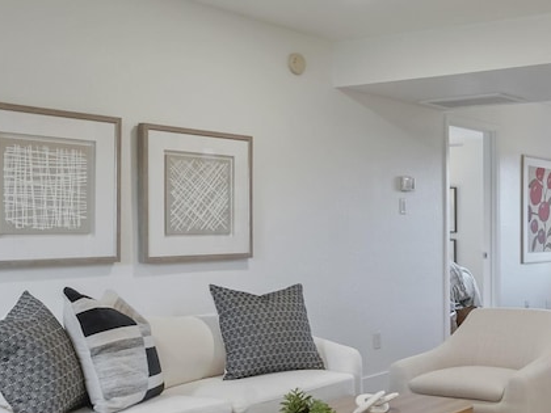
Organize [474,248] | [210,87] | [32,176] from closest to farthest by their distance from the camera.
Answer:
1. [32,176]
2. [210,87]
3. [474,248]

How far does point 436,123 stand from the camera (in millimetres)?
6816

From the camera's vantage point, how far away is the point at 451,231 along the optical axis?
8.57 meters

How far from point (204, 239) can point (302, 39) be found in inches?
61.9

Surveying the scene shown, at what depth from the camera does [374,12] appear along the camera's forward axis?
5074mm

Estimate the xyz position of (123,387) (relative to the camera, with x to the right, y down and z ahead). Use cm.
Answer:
(-63, 76, 363)

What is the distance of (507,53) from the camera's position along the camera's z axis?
5099mm

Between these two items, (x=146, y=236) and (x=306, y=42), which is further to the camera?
(x=306, y=42)

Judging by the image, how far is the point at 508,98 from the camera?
614 cm

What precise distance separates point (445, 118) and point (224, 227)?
2626mm

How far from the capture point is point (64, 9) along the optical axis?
173 inches

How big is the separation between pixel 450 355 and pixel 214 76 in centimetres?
208

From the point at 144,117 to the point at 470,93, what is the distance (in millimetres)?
2369

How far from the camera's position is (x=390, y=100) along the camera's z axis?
6321 millimetres

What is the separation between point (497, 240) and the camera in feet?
26.7

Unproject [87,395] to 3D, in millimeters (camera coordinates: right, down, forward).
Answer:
(-785, 798, 3662)

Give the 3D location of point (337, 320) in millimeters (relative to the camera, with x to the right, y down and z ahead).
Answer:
(422, 770, 5754)

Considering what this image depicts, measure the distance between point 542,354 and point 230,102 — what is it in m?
2.30

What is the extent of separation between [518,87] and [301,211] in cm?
166

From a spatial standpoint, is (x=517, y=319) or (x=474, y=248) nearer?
(x=517, y=319)

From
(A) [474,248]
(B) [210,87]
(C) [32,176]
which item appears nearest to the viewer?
(C) [32,176]

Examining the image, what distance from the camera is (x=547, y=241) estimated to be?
8.92 m
